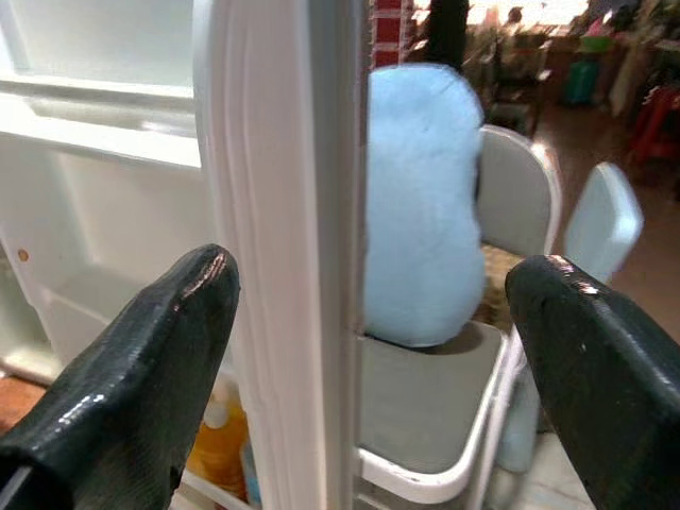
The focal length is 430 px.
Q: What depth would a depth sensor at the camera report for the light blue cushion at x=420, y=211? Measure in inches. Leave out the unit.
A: 25.4
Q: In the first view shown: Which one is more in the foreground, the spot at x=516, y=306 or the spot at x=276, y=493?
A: spot at x=516, y=306
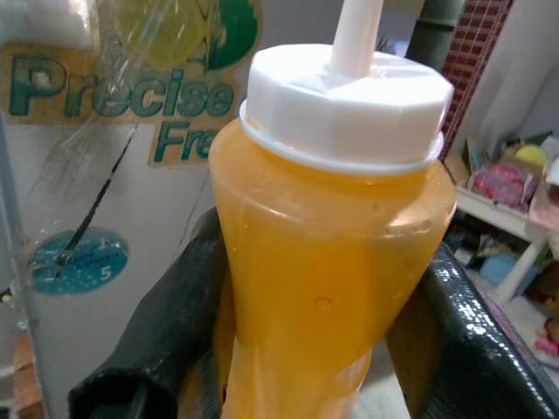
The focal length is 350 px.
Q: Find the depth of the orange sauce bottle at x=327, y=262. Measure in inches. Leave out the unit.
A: 2.2
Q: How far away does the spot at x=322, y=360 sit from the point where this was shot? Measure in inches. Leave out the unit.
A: 2.8
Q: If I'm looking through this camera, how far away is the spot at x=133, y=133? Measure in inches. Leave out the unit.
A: 11.4
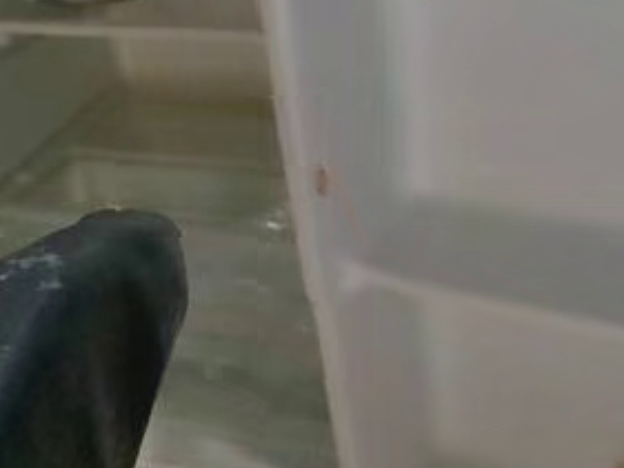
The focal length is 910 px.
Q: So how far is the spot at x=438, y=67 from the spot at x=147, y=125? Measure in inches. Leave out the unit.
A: 22.3
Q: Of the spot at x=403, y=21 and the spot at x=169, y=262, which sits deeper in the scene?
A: spot at x=403, y=21
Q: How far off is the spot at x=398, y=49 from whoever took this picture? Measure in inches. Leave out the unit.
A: 16.4
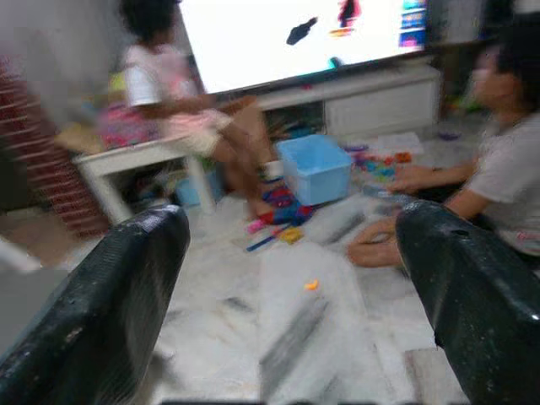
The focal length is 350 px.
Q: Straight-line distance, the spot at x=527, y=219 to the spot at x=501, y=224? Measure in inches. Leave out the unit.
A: 2.5
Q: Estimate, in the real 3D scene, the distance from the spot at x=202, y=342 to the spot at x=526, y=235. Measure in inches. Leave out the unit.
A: 38.3
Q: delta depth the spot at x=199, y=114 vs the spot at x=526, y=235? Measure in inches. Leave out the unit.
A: 14.5
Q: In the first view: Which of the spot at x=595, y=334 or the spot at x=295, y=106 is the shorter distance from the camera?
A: spot at x=595, y=334
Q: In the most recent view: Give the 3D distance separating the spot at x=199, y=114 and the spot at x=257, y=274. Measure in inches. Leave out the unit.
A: 25.2
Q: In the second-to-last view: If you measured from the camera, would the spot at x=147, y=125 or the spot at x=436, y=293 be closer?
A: spot at x=436, y=293
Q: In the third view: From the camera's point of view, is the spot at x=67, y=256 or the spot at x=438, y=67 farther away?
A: spot at x=438, y=67
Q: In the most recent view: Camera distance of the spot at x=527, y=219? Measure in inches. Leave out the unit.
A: 36.3
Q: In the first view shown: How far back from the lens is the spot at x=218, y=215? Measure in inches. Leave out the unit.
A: 10.8
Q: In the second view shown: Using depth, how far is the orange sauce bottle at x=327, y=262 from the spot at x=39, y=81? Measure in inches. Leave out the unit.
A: 10.4
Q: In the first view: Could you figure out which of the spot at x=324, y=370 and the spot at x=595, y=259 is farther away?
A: spot at x=595, y=259
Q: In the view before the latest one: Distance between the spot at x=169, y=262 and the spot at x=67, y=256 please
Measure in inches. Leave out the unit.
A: 0.7
